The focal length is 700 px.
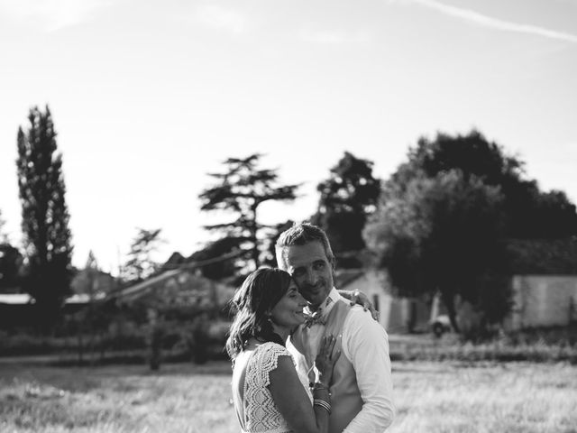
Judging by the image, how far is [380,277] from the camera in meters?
40.5

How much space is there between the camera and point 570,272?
41938 mm

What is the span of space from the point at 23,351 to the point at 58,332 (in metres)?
7.80

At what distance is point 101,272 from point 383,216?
22918 mm

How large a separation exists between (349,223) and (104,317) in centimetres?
2944

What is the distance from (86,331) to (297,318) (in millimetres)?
37200

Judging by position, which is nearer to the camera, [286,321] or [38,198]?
[286,321]

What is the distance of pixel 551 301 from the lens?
41688 millimetres

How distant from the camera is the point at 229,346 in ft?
13.6

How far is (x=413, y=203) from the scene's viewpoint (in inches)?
1522

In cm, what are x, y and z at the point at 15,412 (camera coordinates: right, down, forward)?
(-485, 349, 1240)

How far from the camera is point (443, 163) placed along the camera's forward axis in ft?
169

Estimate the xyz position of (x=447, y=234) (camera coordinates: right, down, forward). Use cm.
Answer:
(852, 94, 3731)

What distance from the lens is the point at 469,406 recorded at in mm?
12141

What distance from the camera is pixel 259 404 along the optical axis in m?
3.81

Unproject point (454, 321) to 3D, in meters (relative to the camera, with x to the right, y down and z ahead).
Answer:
(8.84, 5.58, 37.03)

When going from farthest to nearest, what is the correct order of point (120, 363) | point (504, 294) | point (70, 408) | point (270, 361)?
point (504, 294), point (120, 363), point (70, 408), point (270, 361)

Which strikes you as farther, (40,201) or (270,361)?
(40,201)

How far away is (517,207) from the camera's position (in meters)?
52.1

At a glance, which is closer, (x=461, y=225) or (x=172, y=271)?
(x=461, y=225)

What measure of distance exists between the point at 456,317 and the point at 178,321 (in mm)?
15786

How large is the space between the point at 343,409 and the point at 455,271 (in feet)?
114

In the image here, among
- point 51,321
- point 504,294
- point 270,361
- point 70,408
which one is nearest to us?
point 270,361
